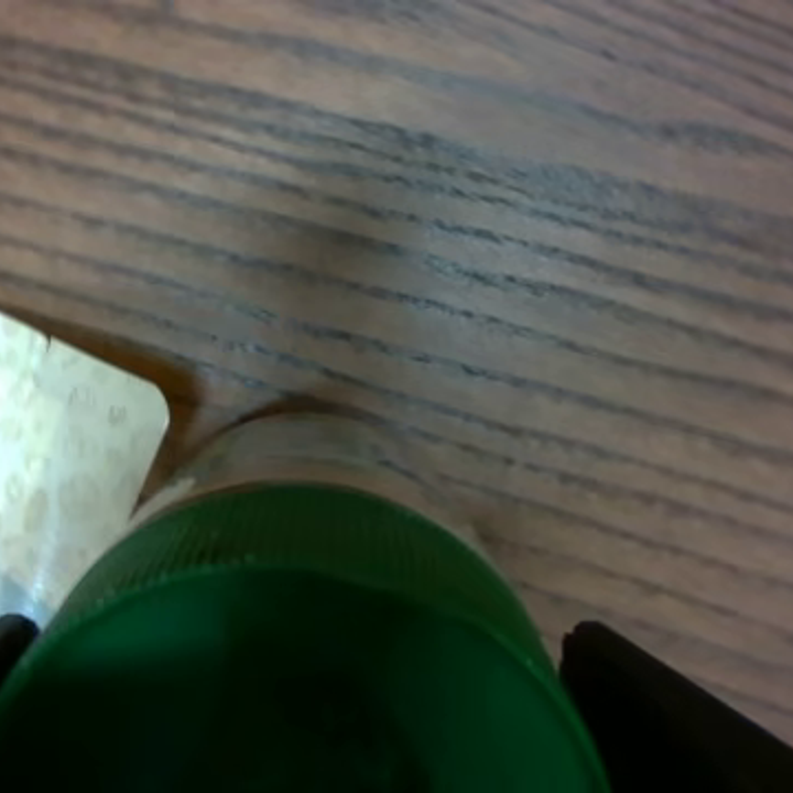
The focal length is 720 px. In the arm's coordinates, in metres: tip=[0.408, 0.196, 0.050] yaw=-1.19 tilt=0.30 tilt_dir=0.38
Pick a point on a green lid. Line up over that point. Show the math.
Green lid: at (287, 648)
Going straight down, the gripper lands at: (309, 524)
Offset right in the image ≈ -0.001 m
Offset up in the image ≈ 0.017 m (as if seen from straight overhead; perspective puts the point's pixel below the landing spot)
Image right, in the arm's axes = (cos(yaw), sin(yaw)) = (cos(-1.19), sin(-1.19)) = (0.372, -0.928)
Image up, in the arm's axes = (-sin(yaw), cos(yaw)) = (0.928, 0.372)
Move = offset right · image right + offset up · image up = -0.001 · (0.372, -0.928) + 0.017 · (0.928, 0.372) = (0.015, 0.007) m
Target = tip + move = (0.408, 0.196) + (0.015, 0.007) = (0.423, 0.203) m
Length of the move = √(0.015² + 0.007²) = 0.017 m
Lined up before the move (within 0.02 m)? 0.017 < 0.02, so yes
